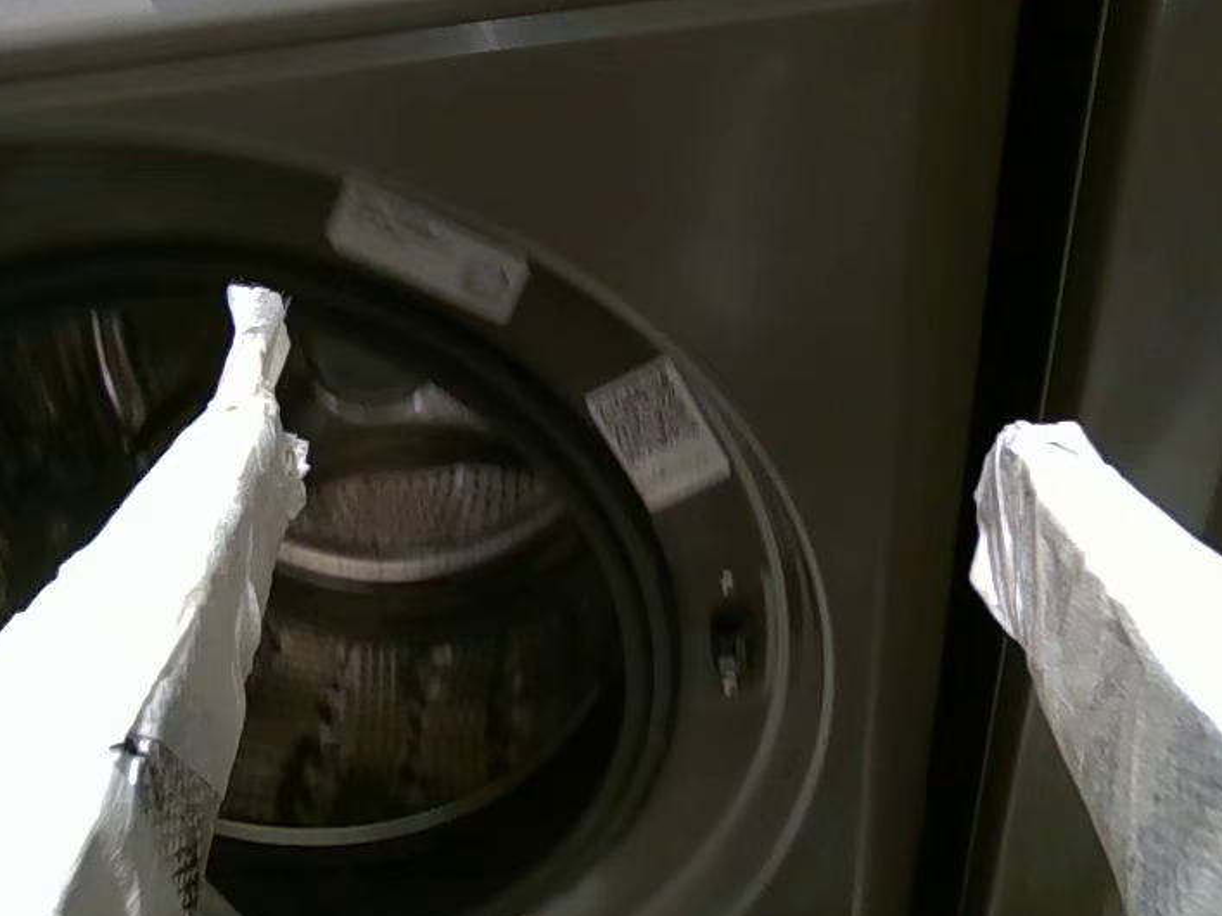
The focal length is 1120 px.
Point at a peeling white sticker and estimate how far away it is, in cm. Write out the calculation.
Pixel: (389, 234)
Edges: (334, 209), (520, 293)
Span in pixels = √((520 - 334)² + (293 - 209)²) = 204 px
Actual span ≈ 6.9 cm
Distance = focal length · actual span / span in pixels = 1120 · 6.9 / 204 = 37.9 cm
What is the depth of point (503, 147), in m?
0.35
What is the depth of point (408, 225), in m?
0.38
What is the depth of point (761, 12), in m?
0.33
